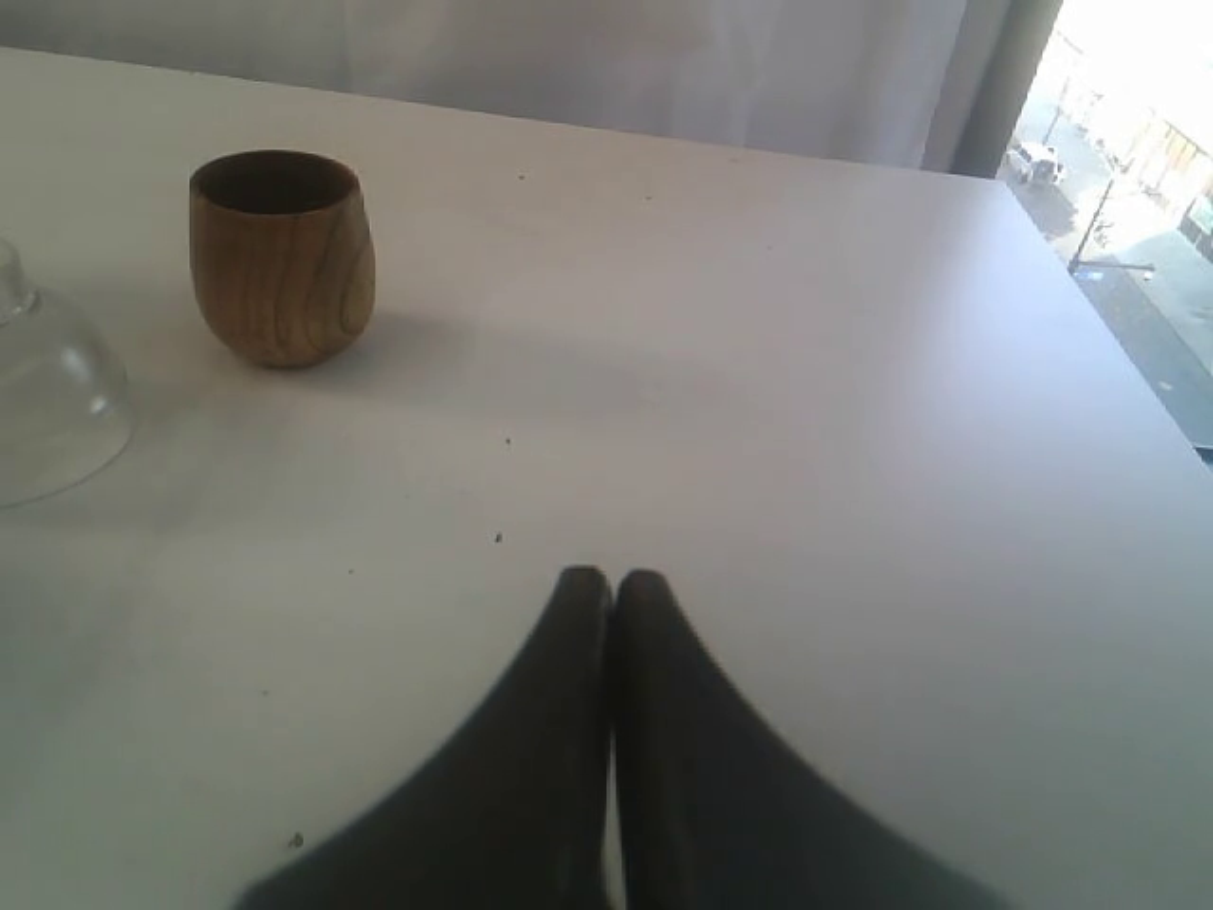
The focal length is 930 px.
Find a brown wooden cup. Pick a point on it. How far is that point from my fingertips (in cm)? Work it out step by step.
Where the fingertips would meet: at (616, 677), depth: about 12.0 cm
Brown wooden cup: at (281, 256), depth: about 37.4 cm
Ahead = object depth - fingertip depth = 37.4 - 12.0 = 25.4 cm
Right of the fingertips: about -13.0 cm
Down from the fingertips: about -9.7 cm
Total distance = sqrt(ahead^2 + right^2 + down^2) = sqrt(25.4^2 + (-13.0)^2 + (-9.7)^2) = 30.1 cm
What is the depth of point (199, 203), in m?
0.37
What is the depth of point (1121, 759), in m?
0.31
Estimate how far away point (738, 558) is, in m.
0.36
